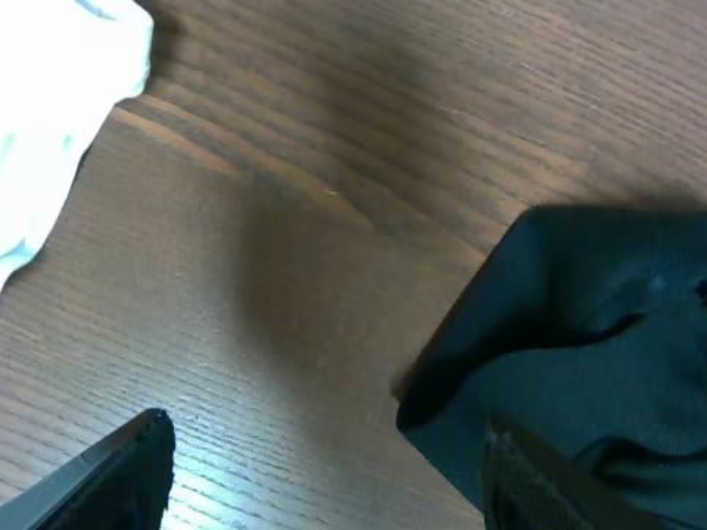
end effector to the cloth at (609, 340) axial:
10.6 cm
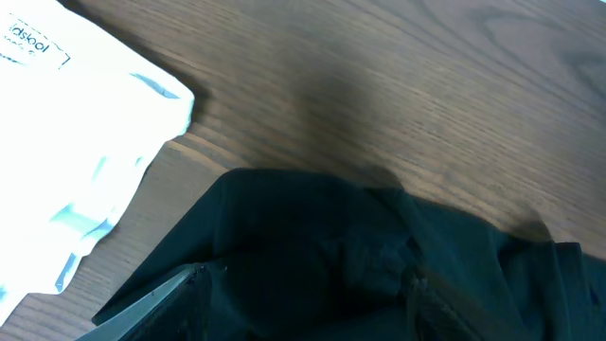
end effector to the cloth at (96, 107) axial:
12.1 cm
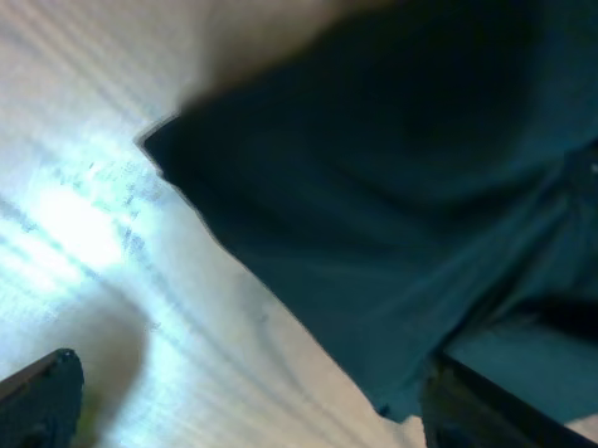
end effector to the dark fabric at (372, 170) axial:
12.5 cm
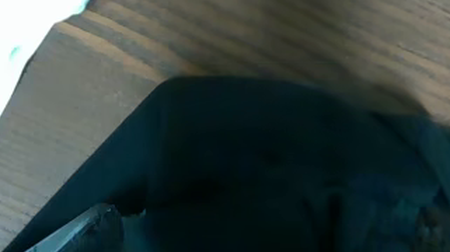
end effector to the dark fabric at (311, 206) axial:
9.6 cm
